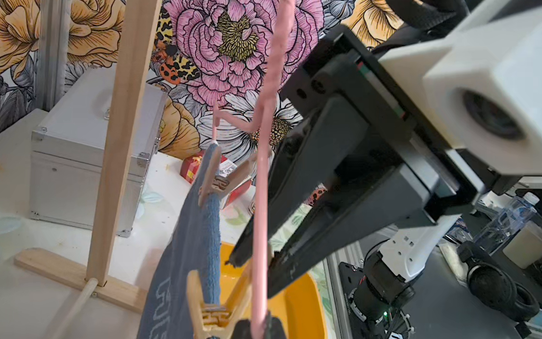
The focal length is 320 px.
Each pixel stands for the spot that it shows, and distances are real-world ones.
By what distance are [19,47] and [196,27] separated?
1.124ft

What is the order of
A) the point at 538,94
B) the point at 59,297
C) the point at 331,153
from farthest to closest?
the point at 59,297
the point at 331,153
the point at 538,94

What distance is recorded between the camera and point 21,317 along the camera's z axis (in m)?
0.41

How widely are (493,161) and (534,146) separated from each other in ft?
0.06

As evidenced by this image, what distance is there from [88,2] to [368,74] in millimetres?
727

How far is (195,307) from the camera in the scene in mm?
155

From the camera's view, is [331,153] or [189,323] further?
[189,323]

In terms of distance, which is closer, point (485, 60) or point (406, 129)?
point (485, 60)

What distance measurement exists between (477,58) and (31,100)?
2.882ft

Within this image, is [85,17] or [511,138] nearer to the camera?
[511,138]

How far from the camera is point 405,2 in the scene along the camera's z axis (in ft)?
0.58

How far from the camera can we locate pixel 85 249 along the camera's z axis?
1.696 feet

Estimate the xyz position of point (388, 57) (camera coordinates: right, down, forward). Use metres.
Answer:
(0.051, -0.046, 0.141)

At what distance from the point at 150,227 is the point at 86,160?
0.600 feet

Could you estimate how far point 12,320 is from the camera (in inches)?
16.05

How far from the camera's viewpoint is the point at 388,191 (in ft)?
0.47

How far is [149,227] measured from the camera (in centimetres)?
60.1

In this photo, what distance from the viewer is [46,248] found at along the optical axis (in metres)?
0.49

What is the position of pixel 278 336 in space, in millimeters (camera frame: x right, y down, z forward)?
(2, 38, 81)

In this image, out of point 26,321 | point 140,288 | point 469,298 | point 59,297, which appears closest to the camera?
point 26,321

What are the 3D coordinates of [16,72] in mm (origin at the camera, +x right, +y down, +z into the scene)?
(-508, -181, 622)

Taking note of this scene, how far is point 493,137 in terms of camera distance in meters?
0.09

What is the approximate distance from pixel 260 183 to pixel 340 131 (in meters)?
0.04
